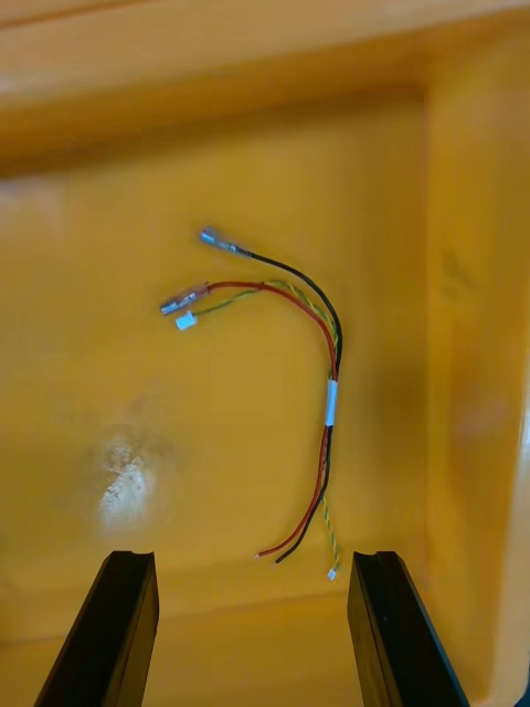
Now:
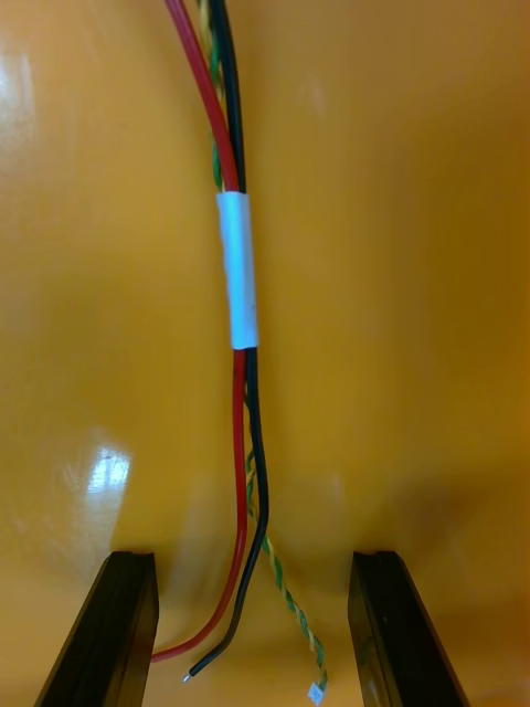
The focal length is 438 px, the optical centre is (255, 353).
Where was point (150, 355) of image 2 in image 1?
[294, 425]
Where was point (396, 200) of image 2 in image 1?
[383, 382]
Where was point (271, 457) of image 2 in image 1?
[330, 463]
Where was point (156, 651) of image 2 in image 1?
[260, 551]
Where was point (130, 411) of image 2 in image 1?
[282, 444]
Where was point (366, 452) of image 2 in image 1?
[366, 462]
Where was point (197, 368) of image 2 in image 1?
[309, 430]
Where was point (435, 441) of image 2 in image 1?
[392, 459]
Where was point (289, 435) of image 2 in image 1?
[338, 455]
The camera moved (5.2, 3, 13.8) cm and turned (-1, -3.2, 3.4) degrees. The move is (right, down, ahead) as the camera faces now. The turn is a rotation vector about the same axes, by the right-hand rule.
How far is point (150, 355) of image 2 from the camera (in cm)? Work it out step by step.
Match in image 1: (294, 425)
Lens distortion: small
Corrected for the turn = (294, 425) rotated by (1, 3.2, -3.4) degrees = (323, 414)
Parallax in x = 323 - 150 = 173 px
Pixels from centre = 323 - 255 = 68 px
Depth = (focal length * move right - pixels from centre * move ahead) / parallax = (438 * 5.2 - 68 * 13.8) / 173 = (2277.6 - 938.4) / 173 = 1339.2 / 173 = 7.7 cm
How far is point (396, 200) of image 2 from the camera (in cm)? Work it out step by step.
Match in image 1: (383, 382)
Lens distortion: small
Corrected for the turn = (383, 382) rotated by (1, 3.2, -3.4) degrees = (411, 366)
Parallax in y = 366 - 200 = 166 px
Pixels from centre = 366 - 353 = 13 px
Depth = (focal length * move down - pixels from centre * move ahead) / parallax = (438 * 3 - 13 * 13.8) / 166 = (1314 - 179.4) / 166 = 1134.6 / 166 = 6.8 cm
